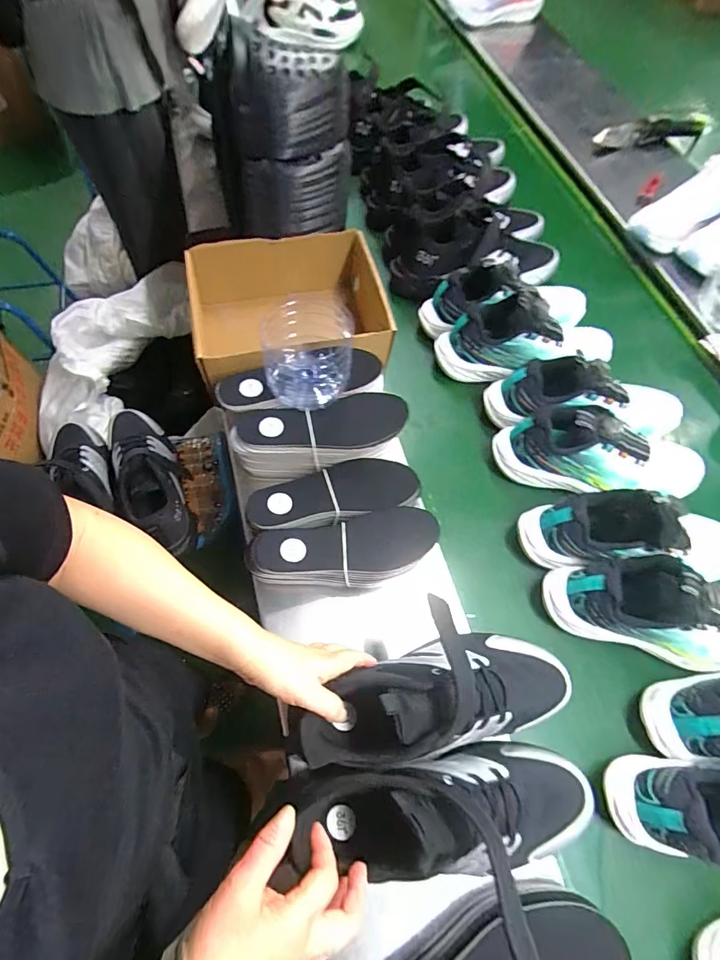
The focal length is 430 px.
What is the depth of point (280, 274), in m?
0.607
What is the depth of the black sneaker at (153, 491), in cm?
67.8
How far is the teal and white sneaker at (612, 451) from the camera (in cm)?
58.2
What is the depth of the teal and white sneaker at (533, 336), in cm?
65.9
